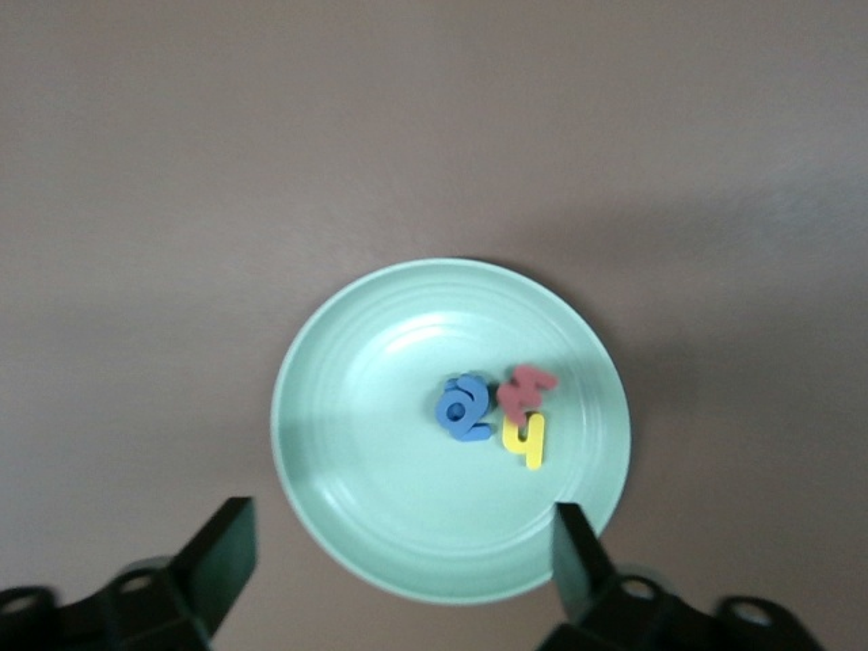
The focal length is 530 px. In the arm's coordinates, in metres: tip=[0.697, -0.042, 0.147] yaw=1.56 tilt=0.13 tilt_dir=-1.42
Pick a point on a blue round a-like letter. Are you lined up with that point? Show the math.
Blue round a-like letter: at (464, 408)
Spot straight below the gripper: (449, 416)
Gap right in the image ≈ 0.007 m
Gap up in the image ≈ 0.003 m
Image right, in the arm's axes = (cos(yaw), sin(yaw)) = (cos(1.56), sin(1.56)) = (0.011, 1.000)
Image up, in the arm's axes = (-sin(yaw), cos(yaw)) = (-1.000, 0.011)
Move = gap right · image right + gap up · image up = 0.007 · (0.011, 1.000) + 0.003 · (-1.000, 0.011) = (-0.003, 0.007) m
New position = tip + move = (0.697, -0.042) + (-0.003, 0.007) = (0.694, -0.035) m
Distance to move = √((-0.003)² + 0.007²) = 0.008 m
Lined up (within 0.02 m)? 0.008 < 0.02, so yes
